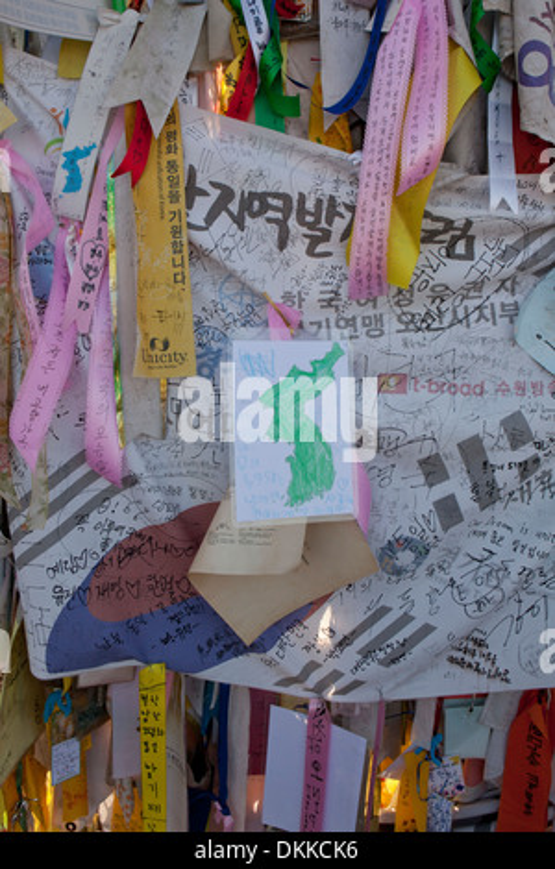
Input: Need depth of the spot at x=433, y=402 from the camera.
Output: Roughly 119.1 centimeters
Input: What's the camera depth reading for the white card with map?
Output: Roughly 117.1 centimeters
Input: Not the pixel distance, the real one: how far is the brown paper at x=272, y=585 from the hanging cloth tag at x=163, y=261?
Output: Roughly 34.7 centimeters
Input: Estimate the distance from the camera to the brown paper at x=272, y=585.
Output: Roughly 120.6 centimeters
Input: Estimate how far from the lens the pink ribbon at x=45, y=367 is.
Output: Roughly 118.1 centimeters
